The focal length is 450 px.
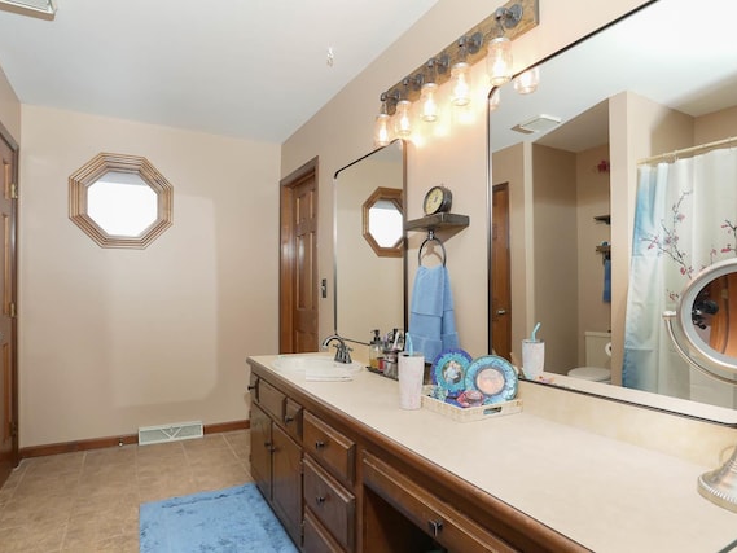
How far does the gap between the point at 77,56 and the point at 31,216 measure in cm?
136

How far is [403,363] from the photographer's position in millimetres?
1584

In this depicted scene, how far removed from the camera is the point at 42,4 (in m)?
2.09

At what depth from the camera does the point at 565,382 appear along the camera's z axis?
147 cm

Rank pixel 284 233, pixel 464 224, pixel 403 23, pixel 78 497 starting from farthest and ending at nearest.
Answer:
pixel 284 233 > pixel 78 497 > pixel 403 23 > pixel 464 224

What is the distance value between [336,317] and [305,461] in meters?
1.31

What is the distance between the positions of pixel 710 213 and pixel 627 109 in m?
0.39

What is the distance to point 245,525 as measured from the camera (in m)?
2.35

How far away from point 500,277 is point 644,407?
25.9 inches

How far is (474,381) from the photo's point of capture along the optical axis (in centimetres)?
158

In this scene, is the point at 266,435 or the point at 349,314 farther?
the point at 349,314

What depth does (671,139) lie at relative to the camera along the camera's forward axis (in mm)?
1193

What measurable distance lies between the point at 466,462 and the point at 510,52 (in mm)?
1435

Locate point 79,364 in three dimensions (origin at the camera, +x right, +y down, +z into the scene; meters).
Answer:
(-2.23, 0.68, 3.47)

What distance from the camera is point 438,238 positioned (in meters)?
2.10

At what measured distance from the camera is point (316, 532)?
175 centimetres

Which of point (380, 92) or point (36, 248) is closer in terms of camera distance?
point (380, 92)

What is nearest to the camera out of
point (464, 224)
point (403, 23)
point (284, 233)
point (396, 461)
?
point (396, 461)

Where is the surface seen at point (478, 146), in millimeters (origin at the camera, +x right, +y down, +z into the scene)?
(450, -530, 1841)

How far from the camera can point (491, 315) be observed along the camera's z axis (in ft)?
5.79

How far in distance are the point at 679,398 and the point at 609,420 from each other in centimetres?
20

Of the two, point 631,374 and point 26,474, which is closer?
point 631,374

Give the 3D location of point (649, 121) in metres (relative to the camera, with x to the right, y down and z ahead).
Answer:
(0.78, -0.43, 1.25)
